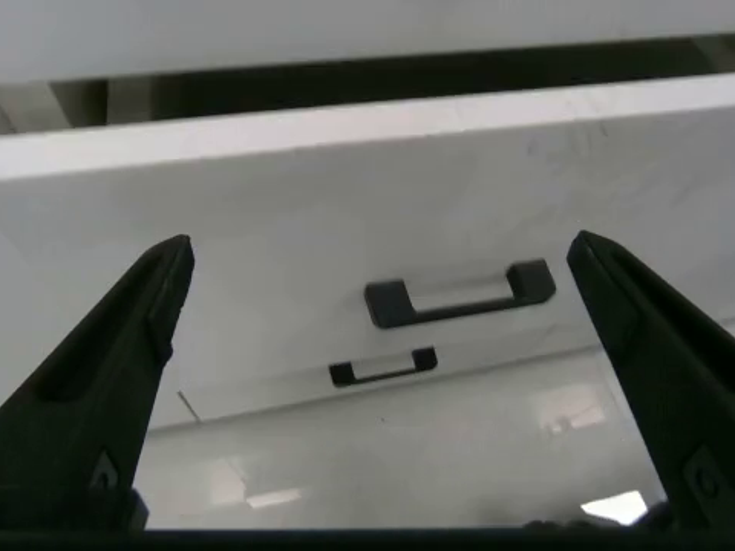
From this vantage point, how far off is pixel (167,296)?
10.7 centimeters.

How far does the camera sit from pixel (602,294)?
11.4 centimeters.

Can you tell if pixel (42,490) is more than 2.8 centimeters away from the camera?
Yes.

Between pixel (3,446) and pixel (394,35), which is at greater depth?
Pixel (394,35).

